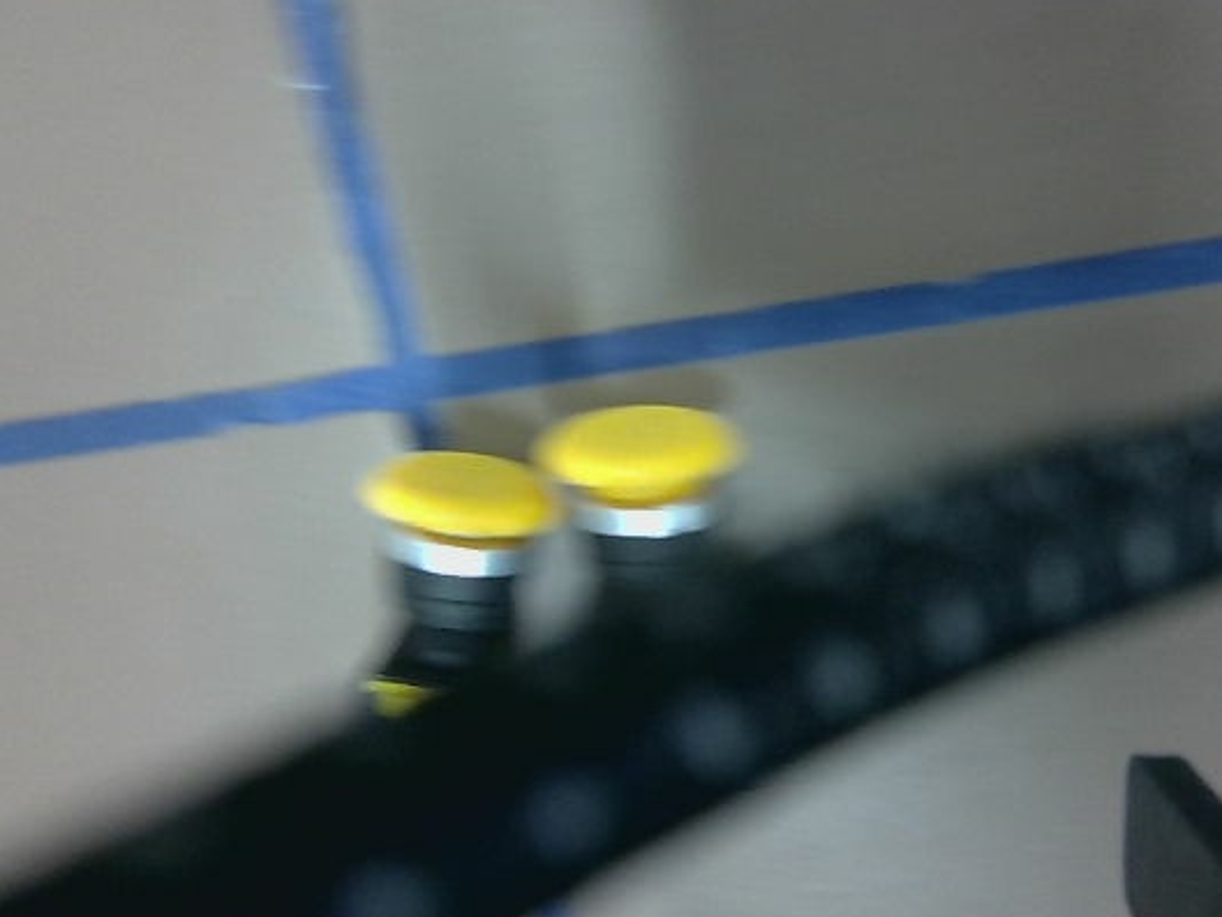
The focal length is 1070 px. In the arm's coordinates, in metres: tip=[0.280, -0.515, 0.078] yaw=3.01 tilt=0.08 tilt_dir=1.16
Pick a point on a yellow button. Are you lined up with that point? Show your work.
Yellow button: pixel (636, 456)
Where the gripper would land: (770, 575)
Offset right in the picture ~ -0.029 m
Offset up in the picture ~ 0.031 m
Picture right, in the arm's axes = (cos(yaw), sin(yaw)) = (cos(3.01), sin(3.01)) = (-0.991, 0.131)
Picture up, in the arm's axes = (-sin(yaw), cos(yaw)) = (-0.131, -0.991)
Move = offset right * picture right + offset up * picture up = -0.029 * (-0.991, 0.131) + 0.031 * (-0.131, -0.991) = (0.025, -0.035) m
New position = tip + move = (0.280, -0.515) + (0.025, -0.035) = (0.305, -0.550) m
Length of the move = sqrt(0.025**2 + (-0.035)**2) = 0.043 m
Lined up (within 0.02 m)? 0.043 >= 0.02, so no
